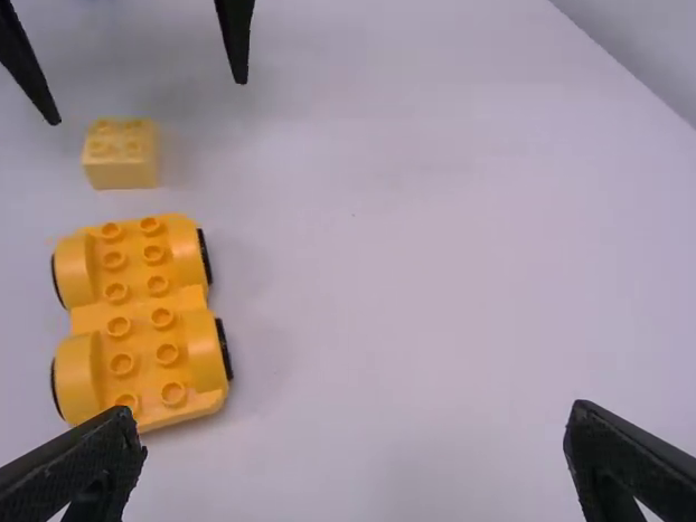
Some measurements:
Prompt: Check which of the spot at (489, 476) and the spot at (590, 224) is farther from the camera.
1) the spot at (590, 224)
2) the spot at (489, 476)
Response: 1

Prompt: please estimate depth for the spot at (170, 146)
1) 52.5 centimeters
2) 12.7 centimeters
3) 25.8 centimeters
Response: 3

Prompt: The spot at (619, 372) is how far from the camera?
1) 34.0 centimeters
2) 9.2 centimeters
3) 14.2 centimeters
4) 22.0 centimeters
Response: 4

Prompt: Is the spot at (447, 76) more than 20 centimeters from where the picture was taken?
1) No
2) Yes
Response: 2

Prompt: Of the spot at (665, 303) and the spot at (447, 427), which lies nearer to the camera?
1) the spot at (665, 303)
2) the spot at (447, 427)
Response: 2

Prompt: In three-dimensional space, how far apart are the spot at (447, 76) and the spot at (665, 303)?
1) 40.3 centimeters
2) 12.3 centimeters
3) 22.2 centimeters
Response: 3

